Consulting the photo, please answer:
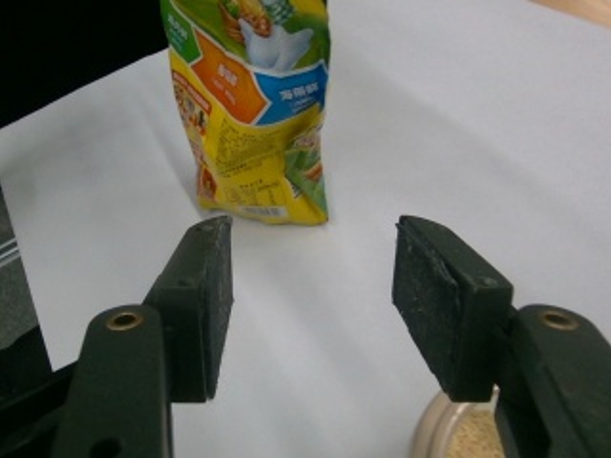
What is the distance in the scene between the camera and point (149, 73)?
0.42m

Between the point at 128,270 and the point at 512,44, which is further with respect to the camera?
the point at 512,44

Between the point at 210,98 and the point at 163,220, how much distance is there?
0.395ft

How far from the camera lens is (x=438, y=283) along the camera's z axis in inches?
3.25

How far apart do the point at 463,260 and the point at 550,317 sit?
1.7 cm

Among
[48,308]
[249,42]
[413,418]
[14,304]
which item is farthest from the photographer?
[14,304]

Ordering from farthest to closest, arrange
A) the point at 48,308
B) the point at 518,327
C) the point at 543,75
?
the point at 543,75 > the point at 48,308 > the point at 518,327

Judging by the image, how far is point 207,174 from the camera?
0.27 m

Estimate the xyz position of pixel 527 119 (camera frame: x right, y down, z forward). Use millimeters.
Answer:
(162, -80, 312)

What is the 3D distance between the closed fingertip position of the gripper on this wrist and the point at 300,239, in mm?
166

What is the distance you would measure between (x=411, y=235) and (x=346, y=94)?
11.20 inches

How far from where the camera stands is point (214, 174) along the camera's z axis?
0.827 feet

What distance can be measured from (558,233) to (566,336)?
0.724 ft

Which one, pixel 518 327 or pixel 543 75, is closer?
pixel 518 327

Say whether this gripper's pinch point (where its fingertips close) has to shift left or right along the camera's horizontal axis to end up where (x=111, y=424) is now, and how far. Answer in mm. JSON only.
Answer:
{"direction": "left", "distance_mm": 26}

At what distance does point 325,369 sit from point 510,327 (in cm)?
16.8

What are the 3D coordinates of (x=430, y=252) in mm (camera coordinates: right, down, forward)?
(25, 5, 87)

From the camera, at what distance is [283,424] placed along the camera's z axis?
0.21 m

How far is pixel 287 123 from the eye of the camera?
0.671 feet

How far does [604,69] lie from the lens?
0.33m

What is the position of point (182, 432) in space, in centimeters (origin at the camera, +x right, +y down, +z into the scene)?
(-6.6, 10.9, 21.7)

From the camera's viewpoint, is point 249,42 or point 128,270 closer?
point 249,42

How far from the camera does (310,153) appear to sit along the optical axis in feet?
0.82

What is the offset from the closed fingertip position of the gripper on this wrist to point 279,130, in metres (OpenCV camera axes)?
(-0.016, -0.056, 0.097)

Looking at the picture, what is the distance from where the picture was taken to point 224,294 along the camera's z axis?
9.5 centimetres

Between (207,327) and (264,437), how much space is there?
16.2cm

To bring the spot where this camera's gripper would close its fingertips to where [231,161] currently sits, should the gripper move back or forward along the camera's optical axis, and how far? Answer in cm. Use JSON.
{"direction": "forward", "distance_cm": 11.7}
